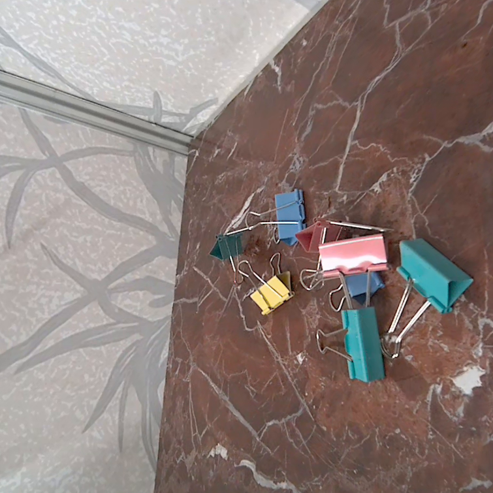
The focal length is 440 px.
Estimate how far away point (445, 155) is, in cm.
31.6
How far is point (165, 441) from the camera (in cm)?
70.2
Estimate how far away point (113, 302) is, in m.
0.786
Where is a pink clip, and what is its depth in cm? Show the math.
Location: (354, 256)
Endpoints: (319, 261), (386, 251)
Span in the image = sqrt((386 - 319)^2 + (261 - 251)^2) = 68 px
True span ≈ 5.1 cm
Depth = focal length * true span / span in the image = 440 * 5.1 / 68 = 33.0 cm
